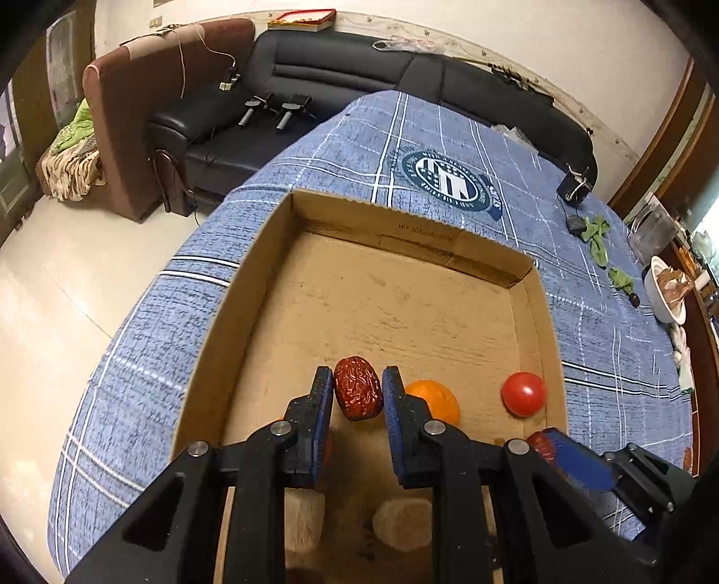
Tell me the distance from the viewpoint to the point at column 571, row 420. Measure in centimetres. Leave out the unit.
16.7

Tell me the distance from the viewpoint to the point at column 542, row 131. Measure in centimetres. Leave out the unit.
86.3

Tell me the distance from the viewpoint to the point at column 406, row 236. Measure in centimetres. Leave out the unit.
20.0

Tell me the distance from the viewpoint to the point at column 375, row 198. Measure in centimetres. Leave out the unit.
24.0

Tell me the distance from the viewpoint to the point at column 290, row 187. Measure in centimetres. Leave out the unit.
22.5

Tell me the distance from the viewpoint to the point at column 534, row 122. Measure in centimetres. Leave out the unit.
85.1

